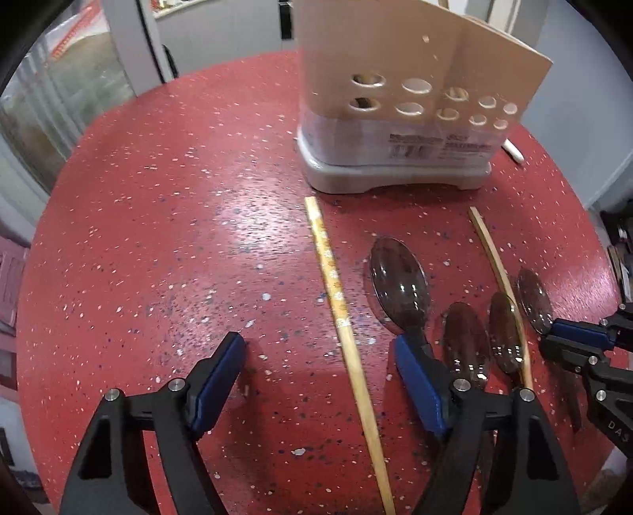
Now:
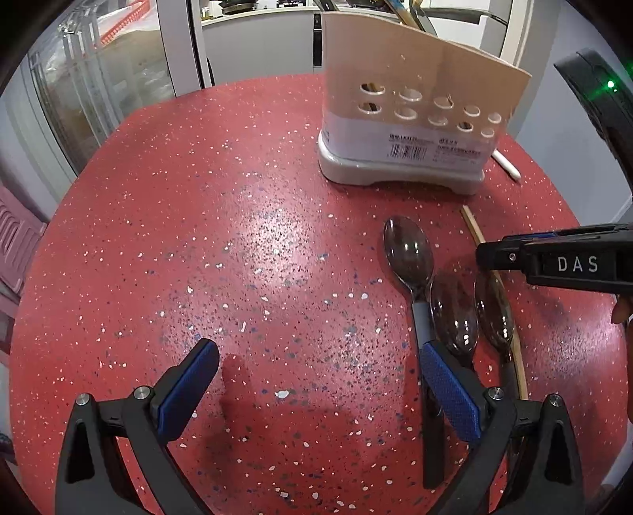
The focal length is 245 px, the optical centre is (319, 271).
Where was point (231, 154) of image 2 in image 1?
[198, 166]
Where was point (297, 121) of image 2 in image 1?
[270, 113]
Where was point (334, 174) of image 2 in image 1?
[321, 184]
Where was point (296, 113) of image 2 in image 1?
[267, 102]
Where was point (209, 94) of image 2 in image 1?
[170, 89]
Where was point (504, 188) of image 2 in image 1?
[508, 174]
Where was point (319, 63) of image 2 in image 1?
[288, 37]
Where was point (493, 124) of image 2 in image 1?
[508, 115]
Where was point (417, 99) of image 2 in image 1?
[425, 91]
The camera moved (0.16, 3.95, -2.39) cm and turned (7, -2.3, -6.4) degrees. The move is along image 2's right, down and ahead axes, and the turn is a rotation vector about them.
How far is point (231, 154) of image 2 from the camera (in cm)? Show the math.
Same point in image 1: (198, 166)
Lens distortion: too large to triangulate
Depth by eye ≈ 21.4 cm
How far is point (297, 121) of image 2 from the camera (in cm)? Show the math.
Same point in image 1: (270, 113)
Lens distortion: too large to triangulate
Depth by eye ≈ 25.1 cm
